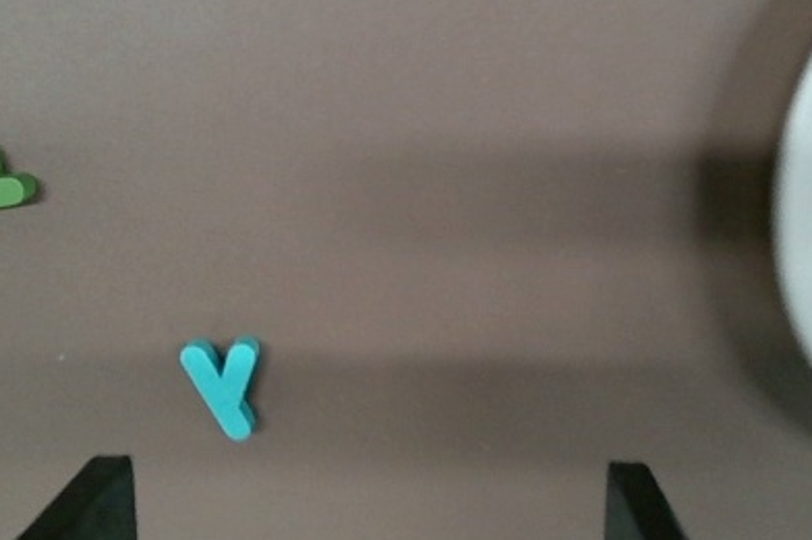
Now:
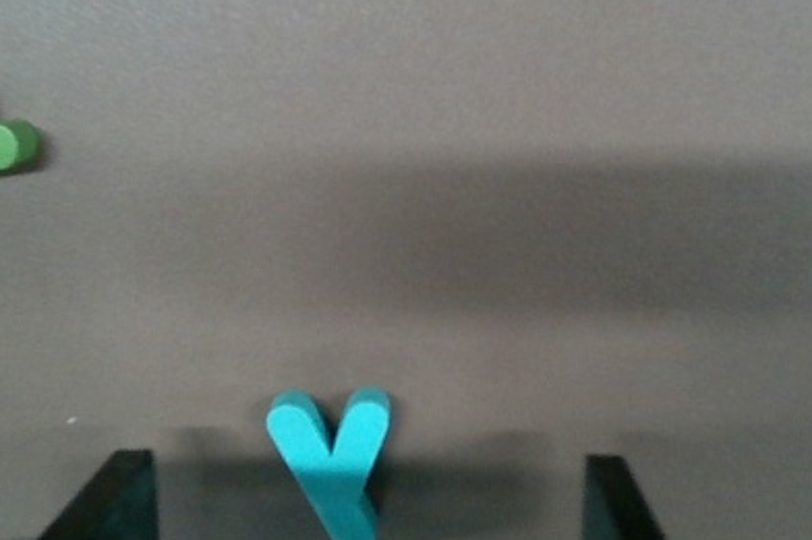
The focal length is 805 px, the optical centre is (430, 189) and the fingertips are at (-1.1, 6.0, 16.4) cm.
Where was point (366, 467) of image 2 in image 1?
[243, 386]
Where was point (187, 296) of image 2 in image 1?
[131, 279]
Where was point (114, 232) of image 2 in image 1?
[85, 239]
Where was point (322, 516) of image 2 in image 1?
[215, 414]
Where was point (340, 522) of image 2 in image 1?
[227, 419]
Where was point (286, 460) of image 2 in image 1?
[193, 380]
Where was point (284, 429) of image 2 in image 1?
[191, 362]
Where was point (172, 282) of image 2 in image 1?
[122, 270]
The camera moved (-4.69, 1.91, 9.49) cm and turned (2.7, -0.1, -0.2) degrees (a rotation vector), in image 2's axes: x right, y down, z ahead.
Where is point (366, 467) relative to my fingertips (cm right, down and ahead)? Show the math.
Same point in image 1: (243, 386)
Lens distortion: small
Corrected for the turn = (243, 386) rotated by (-2.7, 0.1, 0.2) degrees = (241, 426)
Disparity in x = 241 - 366 = -125 px
Pixels from centre = 241 - 430 = -189 px
Depth = (focal length * move right - pixels from centre * move ahead) / disparity = (805 * (-4.69) - (-189) * 9.49) / (-125) = (-3775.45 - (-1793.61)) / (-125) = -1981.84 / (-125) = 15.9 cm
Right of the camera = (x - centre x) * depth / focal length = (366 - 430) * 15.9 / 805 = -1.3 cm
Down from the camera = (y - centre y) * depth / focal length = (467 - 189) * 15.9 / 805 = 5.5 cm
From the fingertips = (right, down, depth) - fingertips = (-1.3, 5.5, 15.9) - (-1.1, 6.0, 16.4) = (-0.2, -0.5, -0.5) cm
Would closing now pinch that exact spot? yes
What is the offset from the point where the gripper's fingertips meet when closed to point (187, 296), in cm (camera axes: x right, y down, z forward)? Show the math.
Same point in image 1: (131, 279)
Lens distortion: small
Corrected for the turn = (131, 279) rotated by (-2.7, 0.1, 0.2) degrees = (130, 317)
Disparity in x = 130 - 187 = -57 px
Pixels from centre = 130 - 430 = -300 px
Depth = (focal length * move right - pixels from centre * move ahead) / disparity = (805 * (-4.69) - (-300) * 9.49) / (-57) = (-3775.45 - (-2847)) / (-57) = -928.45 / (-57) = 16.3 cm
Right of the camera = (x - centre x) * depth / focal length = (187 - 430) * 16.3 / 805 = -4.9 cm
Down from the camera = (y - centre y) * depth / focal length = (296 - 189) * 16.3 / 805 = 2.2 cm
From the fingertips = (right, down, depth) - fingertips = (-4.9, 2.2, 16.3) - (-1.1, 6.0, 16.4) = (-3.8, -3.8, -0.1) cm
Would closing now pinch that exact spot? no
